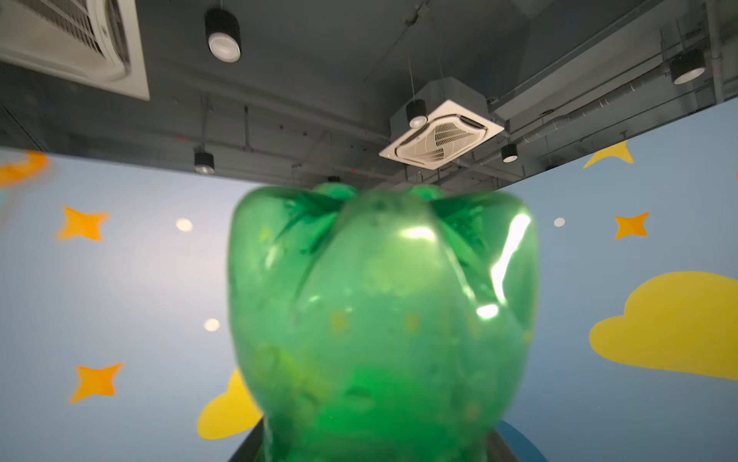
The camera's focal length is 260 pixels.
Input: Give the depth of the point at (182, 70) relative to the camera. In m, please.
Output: 1.78 m
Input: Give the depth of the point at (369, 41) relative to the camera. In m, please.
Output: 1.84 m
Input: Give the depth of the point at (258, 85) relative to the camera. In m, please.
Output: 1.95 m
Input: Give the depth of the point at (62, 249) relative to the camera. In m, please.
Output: 0.35 m
